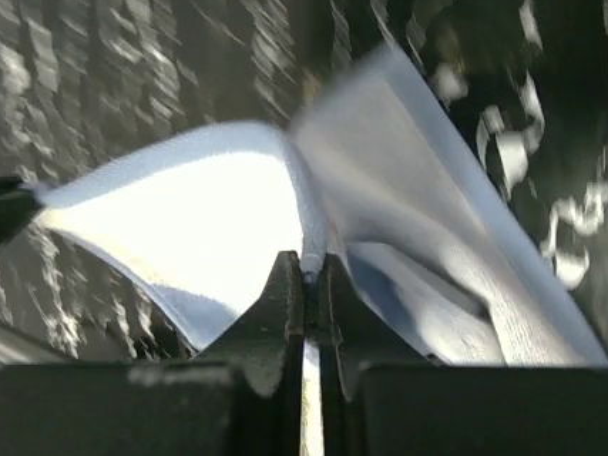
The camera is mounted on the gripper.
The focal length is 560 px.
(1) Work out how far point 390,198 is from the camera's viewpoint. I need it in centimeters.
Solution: 31.7cm
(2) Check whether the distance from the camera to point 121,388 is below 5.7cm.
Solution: yes
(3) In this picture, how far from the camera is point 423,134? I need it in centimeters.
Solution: 29.4cm
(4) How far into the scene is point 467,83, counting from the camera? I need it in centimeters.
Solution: 27.2cm
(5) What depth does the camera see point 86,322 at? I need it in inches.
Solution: 21.9in
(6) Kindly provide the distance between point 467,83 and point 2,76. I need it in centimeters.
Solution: 44.3cm
